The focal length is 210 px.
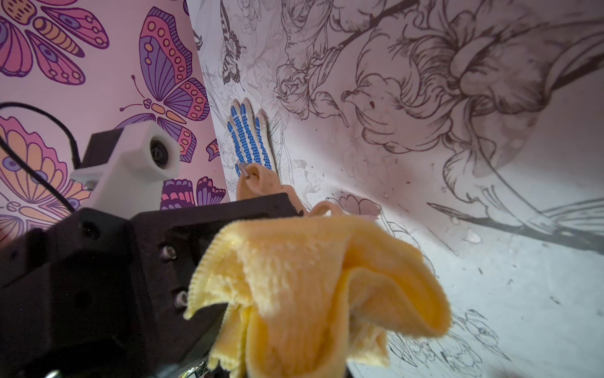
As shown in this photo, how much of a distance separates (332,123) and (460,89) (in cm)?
7.9

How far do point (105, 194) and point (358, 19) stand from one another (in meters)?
0.166

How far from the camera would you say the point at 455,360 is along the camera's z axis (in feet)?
0.447

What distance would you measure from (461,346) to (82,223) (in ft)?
0.675

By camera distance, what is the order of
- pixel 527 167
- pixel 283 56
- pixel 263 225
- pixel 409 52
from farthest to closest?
pixel 283 56
pixel 409 52
pixel 527 167
pixel 263 225

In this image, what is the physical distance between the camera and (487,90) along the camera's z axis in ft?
0.276

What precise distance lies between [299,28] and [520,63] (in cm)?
12.9

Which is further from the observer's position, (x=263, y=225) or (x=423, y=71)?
(x=423, y=71)

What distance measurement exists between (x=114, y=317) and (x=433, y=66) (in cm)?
16.6

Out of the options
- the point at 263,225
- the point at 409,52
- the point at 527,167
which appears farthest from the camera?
the point at 409,52

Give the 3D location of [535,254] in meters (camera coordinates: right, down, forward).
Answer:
(0.100, 0.027, 0.088)

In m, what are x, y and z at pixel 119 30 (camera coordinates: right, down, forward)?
(-0.290, -0.236, 0.346)

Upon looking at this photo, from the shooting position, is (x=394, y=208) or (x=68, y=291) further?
(x=394, y=208)

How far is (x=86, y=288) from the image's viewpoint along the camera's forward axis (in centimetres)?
7.8

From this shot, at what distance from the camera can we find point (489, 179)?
93mm

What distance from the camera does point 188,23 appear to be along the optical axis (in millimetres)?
397

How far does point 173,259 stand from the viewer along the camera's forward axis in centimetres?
9.7

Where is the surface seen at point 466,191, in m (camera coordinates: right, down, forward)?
(0.081, 0.003, 0.101)

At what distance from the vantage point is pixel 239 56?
0.782 feet

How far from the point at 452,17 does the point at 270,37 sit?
142 millimetres

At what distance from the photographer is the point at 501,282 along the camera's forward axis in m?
0.102

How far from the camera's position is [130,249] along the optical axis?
9.5 centimetres

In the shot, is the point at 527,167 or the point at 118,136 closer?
the point at 527,167
